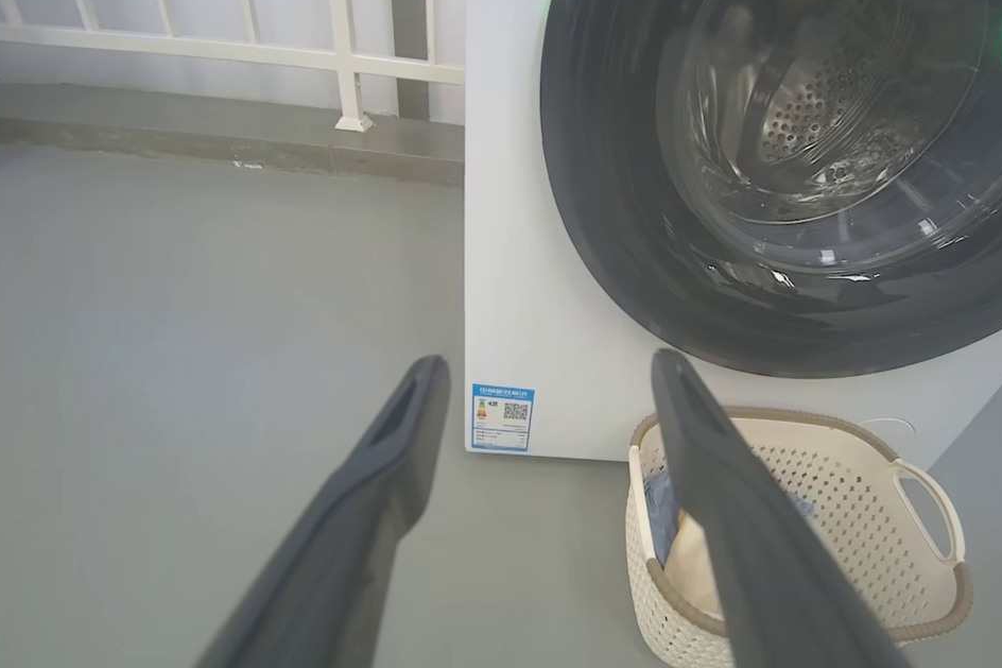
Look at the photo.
Which side of the image has the white washing machine located at <842, 112> in it, right or left? Right
To push the basket located at <832, 464> out of the shot without it ever being centred, should the camera turn left or right? Left
